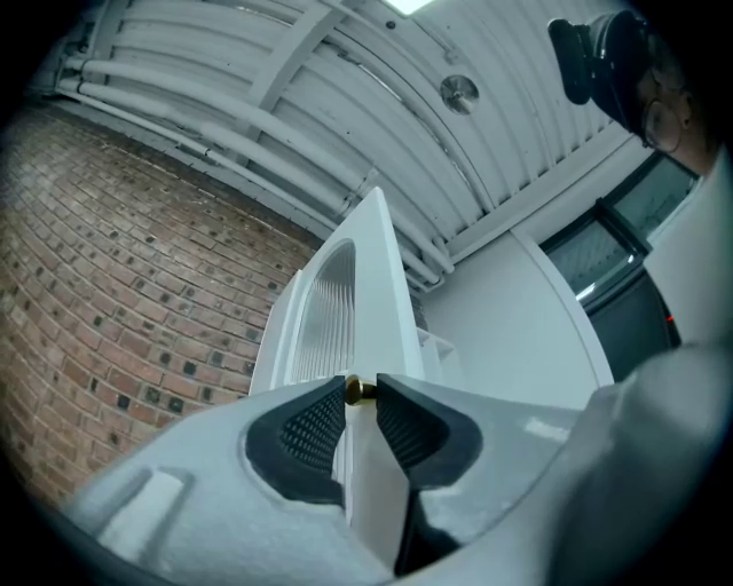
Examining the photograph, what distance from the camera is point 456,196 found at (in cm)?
124.2

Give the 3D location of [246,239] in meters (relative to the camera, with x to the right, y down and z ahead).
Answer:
(-0.566, -0.244, 0.723)

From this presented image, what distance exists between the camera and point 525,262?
106.0cm

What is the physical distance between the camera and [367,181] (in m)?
0.836

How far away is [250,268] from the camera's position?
0.675m

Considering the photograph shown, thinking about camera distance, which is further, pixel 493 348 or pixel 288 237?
pixel 493 348

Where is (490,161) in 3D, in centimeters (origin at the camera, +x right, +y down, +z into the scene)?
(97.1, -99.3, 97.6)

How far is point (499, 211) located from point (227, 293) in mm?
1985

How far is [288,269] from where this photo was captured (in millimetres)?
816

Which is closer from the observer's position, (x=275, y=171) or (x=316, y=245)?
(x=275, y=171)

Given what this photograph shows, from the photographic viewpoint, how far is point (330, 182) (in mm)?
874

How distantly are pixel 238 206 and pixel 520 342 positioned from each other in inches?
76.06

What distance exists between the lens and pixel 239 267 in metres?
0.642

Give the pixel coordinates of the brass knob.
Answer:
(357, 392)

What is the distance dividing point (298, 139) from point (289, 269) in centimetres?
63.9

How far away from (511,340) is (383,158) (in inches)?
61.13

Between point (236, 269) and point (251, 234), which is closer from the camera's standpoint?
point (236, 269)

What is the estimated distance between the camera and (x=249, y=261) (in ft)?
2.252
